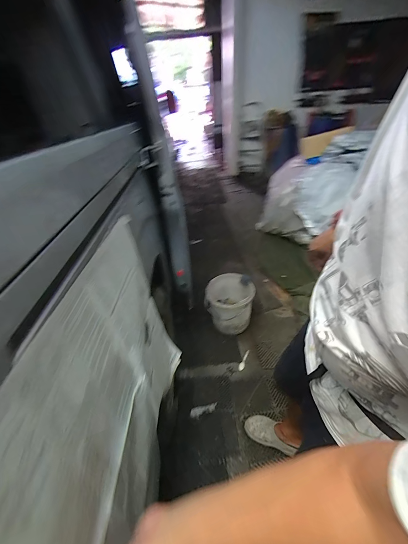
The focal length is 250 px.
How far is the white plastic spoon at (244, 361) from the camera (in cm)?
157.6
